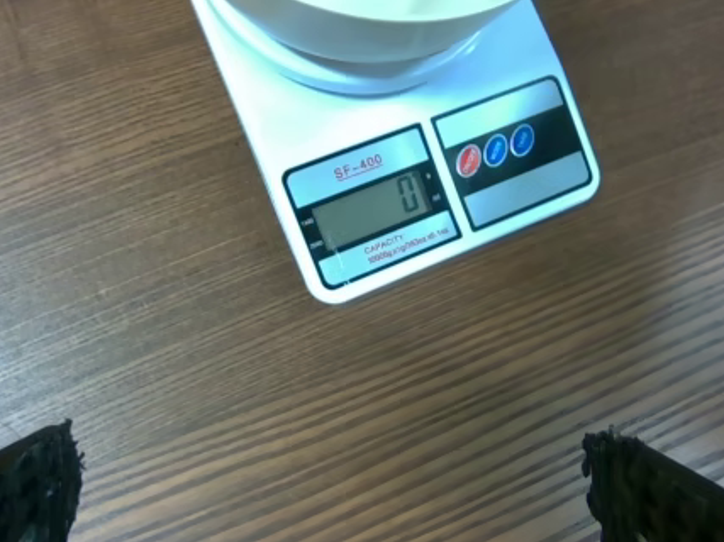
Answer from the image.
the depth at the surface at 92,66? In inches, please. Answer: 9.8 inches
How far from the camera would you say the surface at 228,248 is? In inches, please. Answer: 9.8 inches
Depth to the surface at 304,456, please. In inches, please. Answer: 9.7 inches
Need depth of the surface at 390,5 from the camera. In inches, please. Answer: 9.3 inches
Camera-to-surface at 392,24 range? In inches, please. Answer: 6.5 inches
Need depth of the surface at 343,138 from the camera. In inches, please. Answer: 9.5 inches
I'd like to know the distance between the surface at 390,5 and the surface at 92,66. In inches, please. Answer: 5.5 inches
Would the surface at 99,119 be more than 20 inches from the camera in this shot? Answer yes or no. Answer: no
